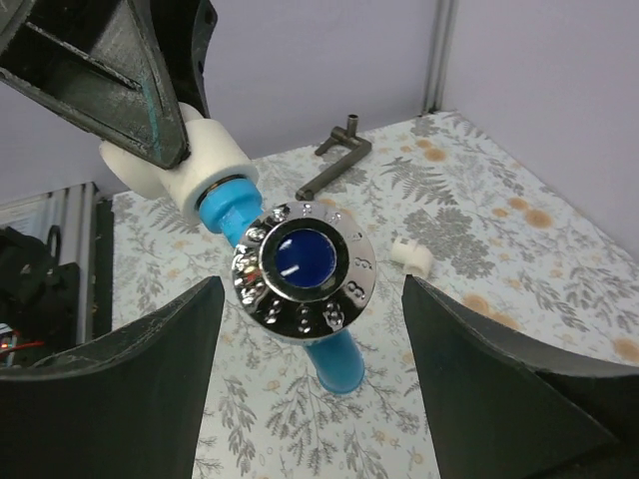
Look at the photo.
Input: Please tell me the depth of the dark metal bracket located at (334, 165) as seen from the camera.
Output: Around 0.688 metres
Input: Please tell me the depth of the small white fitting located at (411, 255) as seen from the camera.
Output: Around 0.525 metres
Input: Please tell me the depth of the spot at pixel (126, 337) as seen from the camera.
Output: Around 0.089 metres
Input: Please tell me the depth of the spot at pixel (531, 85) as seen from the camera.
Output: Around 0.625 metres
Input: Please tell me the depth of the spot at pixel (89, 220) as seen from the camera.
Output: Around 0.665 metres
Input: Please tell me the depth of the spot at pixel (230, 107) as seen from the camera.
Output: Around 0.732 metres
